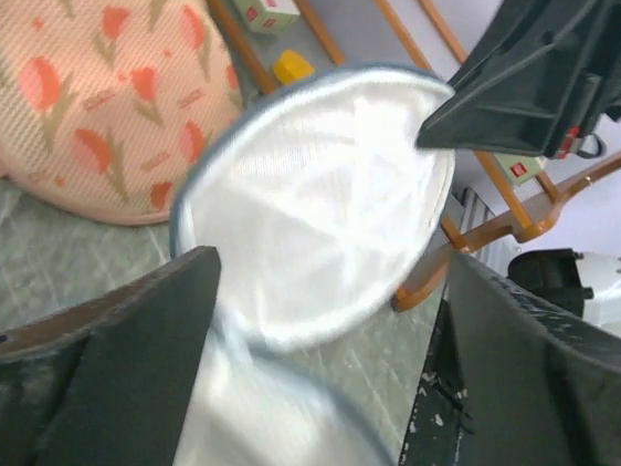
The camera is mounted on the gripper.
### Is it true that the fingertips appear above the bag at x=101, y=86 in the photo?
No.

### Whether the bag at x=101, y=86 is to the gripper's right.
no

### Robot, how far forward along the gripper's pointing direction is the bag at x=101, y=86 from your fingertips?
Roughly 167 mm.

